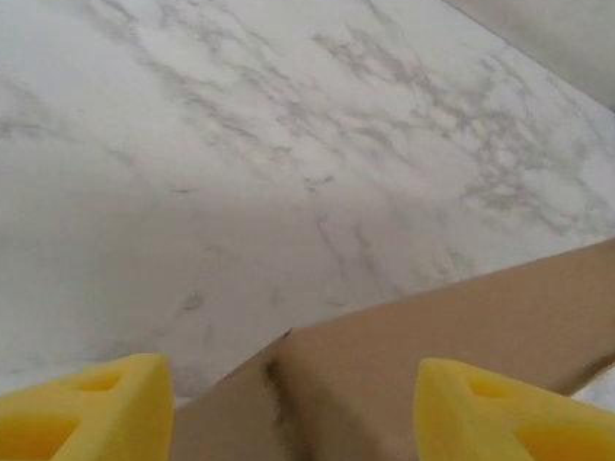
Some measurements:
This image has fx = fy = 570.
Input: Question for the scene: gripper goes 3in ahead in its facing direction — is the cardboard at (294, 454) still beyond it? Yes or no?
Output: no
Input: Across and up/down, how far is the cardboard from where the TCP is pointing?
Output: left 0.0in, down 2.4in
